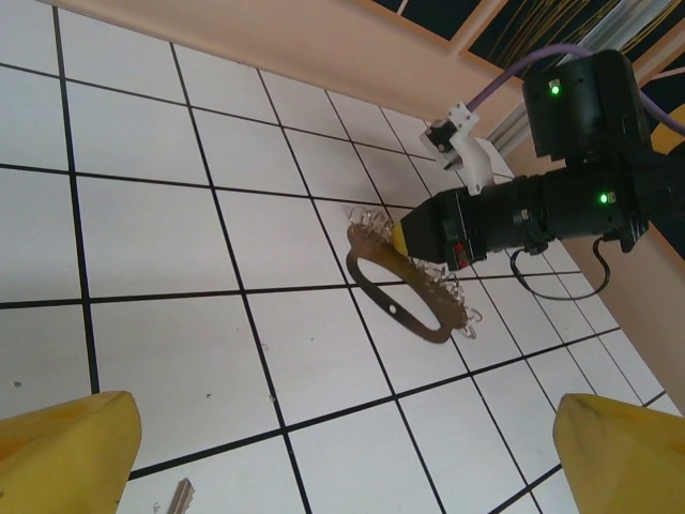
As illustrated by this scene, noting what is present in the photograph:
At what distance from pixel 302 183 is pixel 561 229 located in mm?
233

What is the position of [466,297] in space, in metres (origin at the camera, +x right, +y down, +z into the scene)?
(0.136, 0.041, 0.458)

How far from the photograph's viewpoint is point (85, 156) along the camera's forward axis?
30.0 cm

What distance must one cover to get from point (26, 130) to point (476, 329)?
16.43 inches

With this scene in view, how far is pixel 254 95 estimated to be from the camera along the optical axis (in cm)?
46.2

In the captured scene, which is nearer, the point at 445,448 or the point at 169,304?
the point at 169,304

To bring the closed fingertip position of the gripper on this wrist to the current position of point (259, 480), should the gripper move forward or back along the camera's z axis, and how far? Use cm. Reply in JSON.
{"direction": "forward", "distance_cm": 14.6}

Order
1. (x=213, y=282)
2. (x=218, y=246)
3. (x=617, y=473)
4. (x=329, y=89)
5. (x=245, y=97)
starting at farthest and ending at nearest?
1. (x=329, y=89)
2. (x=245, y=97)
3. (x=218, y=246)
4. (x=213, y=282)
5. (x=617, y=473)

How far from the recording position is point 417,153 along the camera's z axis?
0.602 metres

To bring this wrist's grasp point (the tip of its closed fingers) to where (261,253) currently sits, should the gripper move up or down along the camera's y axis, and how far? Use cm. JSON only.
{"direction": "up", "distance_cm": 3.9}

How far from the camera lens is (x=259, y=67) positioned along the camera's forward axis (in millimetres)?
511

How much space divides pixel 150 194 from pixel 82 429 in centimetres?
26.7

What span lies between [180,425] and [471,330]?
29.5 centimetres

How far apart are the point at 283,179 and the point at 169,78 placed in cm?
14.4

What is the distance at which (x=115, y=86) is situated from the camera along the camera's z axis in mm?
356

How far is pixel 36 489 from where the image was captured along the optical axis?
6.5 cm

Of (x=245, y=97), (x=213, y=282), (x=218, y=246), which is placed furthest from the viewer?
(x=245, y=97)

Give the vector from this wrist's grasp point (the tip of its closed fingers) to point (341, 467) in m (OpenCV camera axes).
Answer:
(0.000, 0.099, 0.176)

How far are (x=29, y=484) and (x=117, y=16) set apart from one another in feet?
1.563

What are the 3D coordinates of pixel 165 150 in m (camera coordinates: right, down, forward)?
(-0.144, -0.089, 0.346)

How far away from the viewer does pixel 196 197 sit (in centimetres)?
33.4

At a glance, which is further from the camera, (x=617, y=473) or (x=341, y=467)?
(x=341, y=467)

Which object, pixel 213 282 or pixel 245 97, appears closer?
pixel 213 282

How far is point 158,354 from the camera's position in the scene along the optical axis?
0.818ft

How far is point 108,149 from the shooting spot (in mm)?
315

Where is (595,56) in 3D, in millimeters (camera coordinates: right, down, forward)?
(174, -139, 286)

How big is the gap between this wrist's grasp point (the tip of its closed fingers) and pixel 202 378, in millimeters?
186
